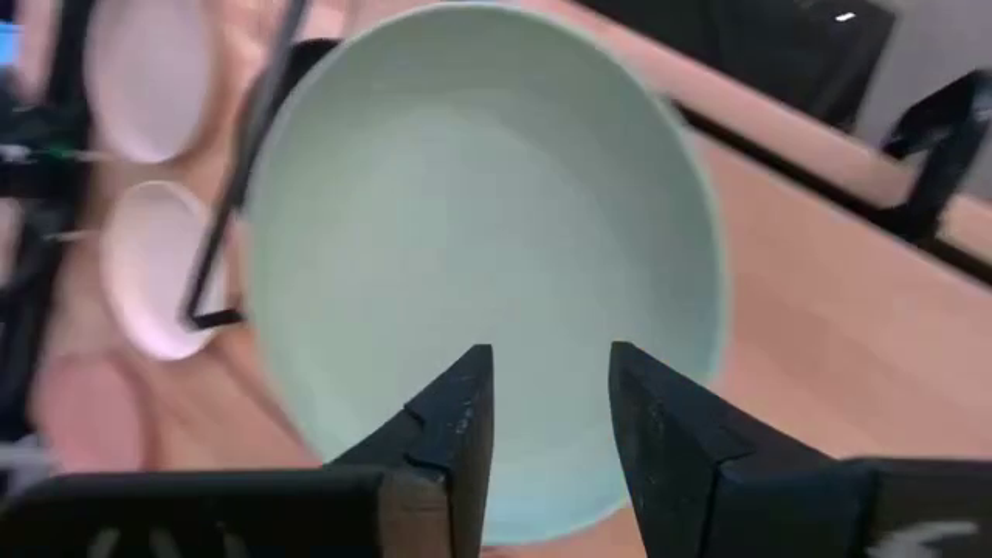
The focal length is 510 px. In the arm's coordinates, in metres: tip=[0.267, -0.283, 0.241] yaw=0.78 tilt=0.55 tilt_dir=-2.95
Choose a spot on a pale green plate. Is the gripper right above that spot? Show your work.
Pale green plate: pixel (482, 233)
Spot straight below the gripper: (641, 317)
Error right in the picture ≈ -0.065 m
Error up in the picture ≈ 0.032 m
Picture right, in the arm's axes = (cos(yaw), sin(yaw)) = (cos(0.78), sin(0.78)) = (0.711, 0.703)
Picture up, in the arm's axes = (-sin(yaw), cos(yaw)) = (-0.703, 0.711)
Move = error right × picture right + error up × picture up = -0.065 × (0.711, 0.703) + 0.032 × (-0.703, 0.711) = (-0.069, -0.023) m
New position = tip + move = (0.267, -0.283) + (-0.069, -0.023) = (0.198, -0.306) m
Distance to move = √((-0.069)² + (-0.023)²) = 0.073 m
Lined up (within 0.02 m)? 0.073 ≥ 0.02, so no
